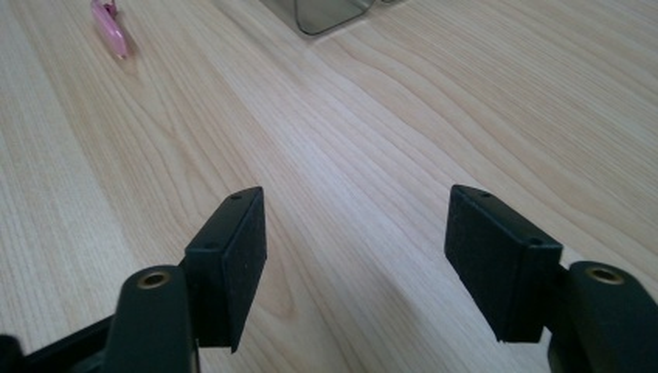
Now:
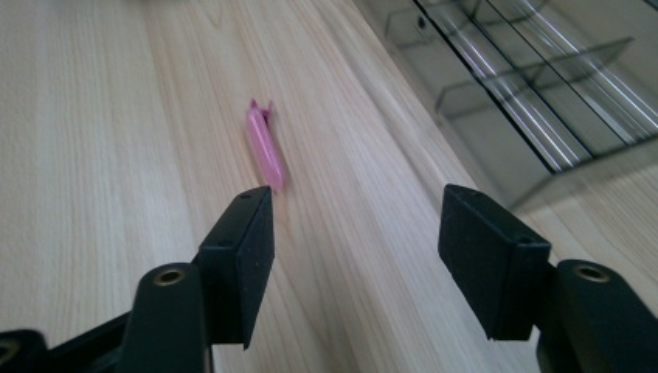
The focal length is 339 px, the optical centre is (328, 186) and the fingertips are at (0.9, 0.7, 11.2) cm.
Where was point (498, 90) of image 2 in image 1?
out of view
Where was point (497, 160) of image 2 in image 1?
out of view
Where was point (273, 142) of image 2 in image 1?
[120, 28]
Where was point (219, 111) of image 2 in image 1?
[70, 16]
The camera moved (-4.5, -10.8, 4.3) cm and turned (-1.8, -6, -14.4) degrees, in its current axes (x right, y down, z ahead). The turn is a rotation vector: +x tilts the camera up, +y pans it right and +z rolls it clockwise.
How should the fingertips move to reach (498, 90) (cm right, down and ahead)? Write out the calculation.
Match in image 1: out of view, so can't triangulate
Depth ≈ 18.2 cm
Right of the camera = (x - centre x) · depth / focal length = (498 - 328) · 18.2 / 339 = 9.1 cm
Down from the camera = (y - centre y) · depth / focal length = (90 - 186) · 18.2 / 339 = -5.2 cm
Offset = (right, down, depth) - fingertips = (9.1, -5.2, 18.2) - (0.9, 0.7, 11.2) = (8.2, -5.9, 7.0) cm
Between the fingers? no
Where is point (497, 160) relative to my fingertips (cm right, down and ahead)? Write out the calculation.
Match in image 1: out of view, so can't triangulate
Depth ≈ 15.1 cm
Right of the camera = (x - centre x) · depth / focal length = (497 - 328) · 15.1 / 339 = 7.5 cm
Down from the camera = (y - centre y) · depth / focal length = (160 - 186) · 15.1 / 339 = -1.2 cm
Offset = (right, down, depth) - fingertips = (7.5, -1.2, 15.1) - (0.9, 0.7, 11.2) = (6.6, -1.9, 3.9) cm
Between the fingers? no
